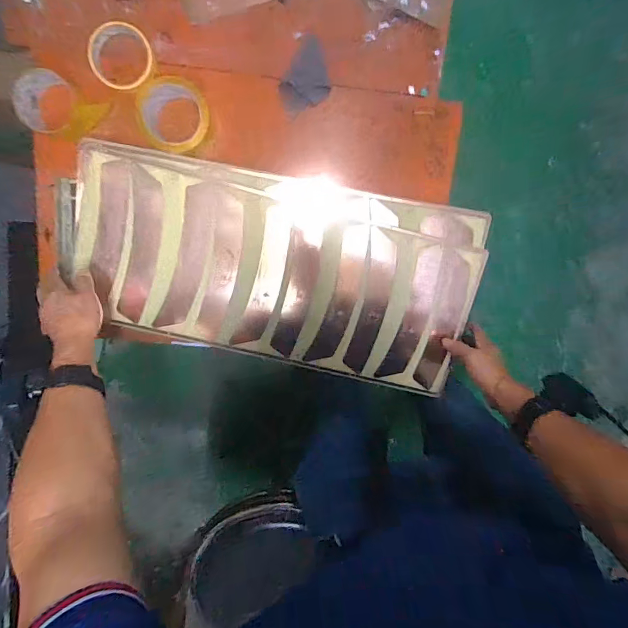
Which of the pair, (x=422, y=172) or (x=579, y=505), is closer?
(x=579, y=505)

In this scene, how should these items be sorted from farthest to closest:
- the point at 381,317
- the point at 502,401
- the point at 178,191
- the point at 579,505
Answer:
the point at 381,317 → the point at 178,191 → the point at 502,401 → the point at 579,505

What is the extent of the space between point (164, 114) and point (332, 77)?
256mm

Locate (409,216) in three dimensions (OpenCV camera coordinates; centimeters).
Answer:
(15.0, -15.3, 63.2)

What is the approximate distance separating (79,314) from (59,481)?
205 mm

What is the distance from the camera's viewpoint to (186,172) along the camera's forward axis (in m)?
0.592

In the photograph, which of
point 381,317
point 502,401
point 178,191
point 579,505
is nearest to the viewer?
point 579,505

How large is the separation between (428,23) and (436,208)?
0.270 m

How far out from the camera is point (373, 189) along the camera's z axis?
66.1 centimetres

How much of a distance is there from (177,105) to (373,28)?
1.023 feet

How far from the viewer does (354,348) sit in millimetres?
665

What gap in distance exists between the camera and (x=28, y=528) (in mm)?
335

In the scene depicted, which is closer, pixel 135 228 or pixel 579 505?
pixel 579 505

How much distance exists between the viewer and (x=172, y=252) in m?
0.620

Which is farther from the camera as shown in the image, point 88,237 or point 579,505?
point 88,237

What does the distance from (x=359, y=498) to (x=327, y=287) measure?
0.350 m

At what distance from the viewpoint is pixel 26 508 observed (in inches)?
13.64

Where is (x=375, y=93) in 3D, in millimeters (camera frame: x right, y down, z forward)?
(96, -345, 629)

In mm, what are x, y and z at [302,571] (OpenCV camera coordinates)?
(-19, 415, 648)

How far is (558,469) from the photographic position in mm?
450

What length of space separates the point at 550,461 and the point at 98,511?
0.482 meters

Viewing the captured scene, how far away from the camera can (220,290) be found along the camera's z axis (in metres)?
0.635

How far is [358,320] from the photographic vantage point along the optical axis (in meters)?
0.652
